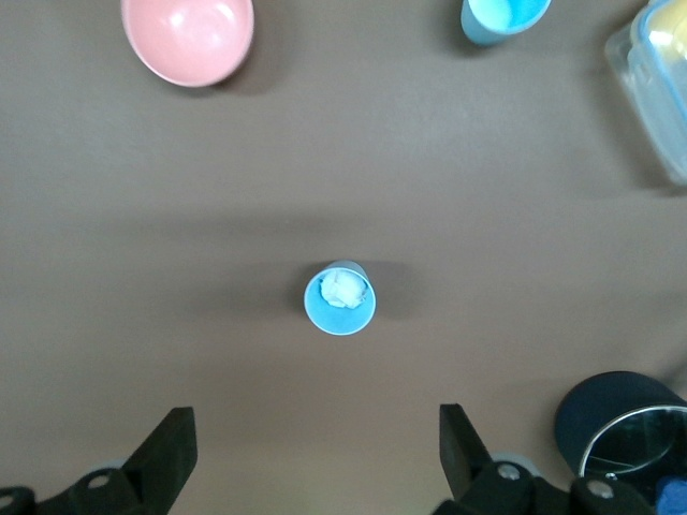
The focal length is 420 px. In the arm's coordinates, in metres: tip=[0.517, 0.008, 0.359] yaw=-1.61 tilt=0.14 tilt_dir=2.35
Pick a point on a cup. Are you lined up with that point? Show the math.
Cup: pixel (335, 321)
Going straight down, the gripper lands at: (361, 245)
Error right in the picture ≈ -0.029 m
Error up in the picture ≈ -0.083 m
Picture right, in the arm's axes = (cos(yaw), sin(yaw)) = (cos(-1.61), sin(-1.61)) = (-0.039, -0.999)
Picture up, in the arm's axes = (-sin(yaw), cos(yaw)) = (0.999, -0.039)
Move = error right × picture right + error up × picture up = -0.029 × (-0.039, -0.999) + (-0.083) × (0.999, -0.039) = (-0.082, 0.032) m
Goal = tip + move = (0.517, 0.008) + (-0.082, 0.032) = (0.435, 0.040) m
Length of the move = √((-0.082)² + 0.032²) = 0.088 m
Lined up (within 0.02 m)? 0.088 ≥ 0.02, so no
